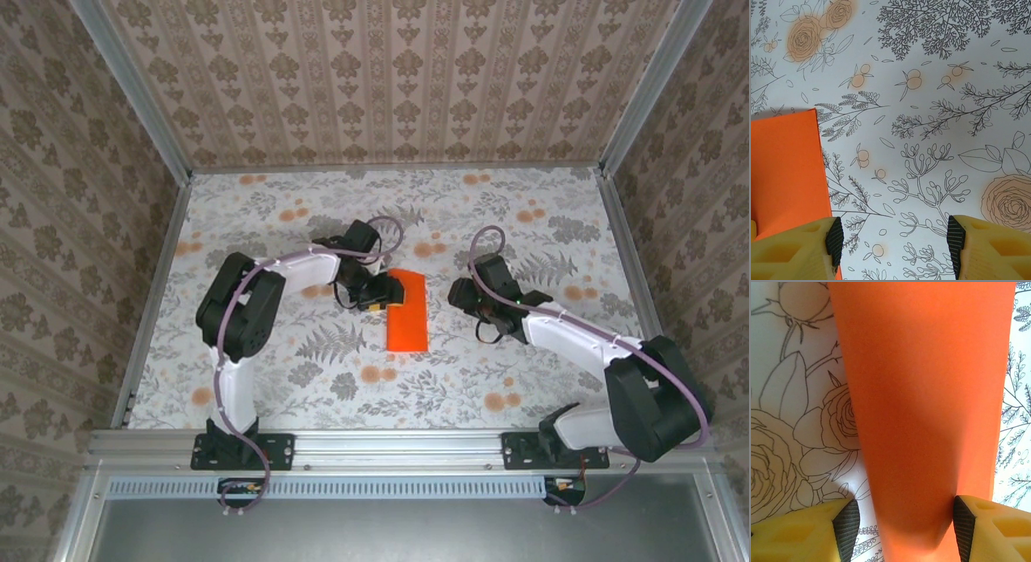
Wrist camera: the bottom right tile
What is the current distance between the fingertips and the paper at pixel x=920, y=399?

Approx. 0.045 metres.

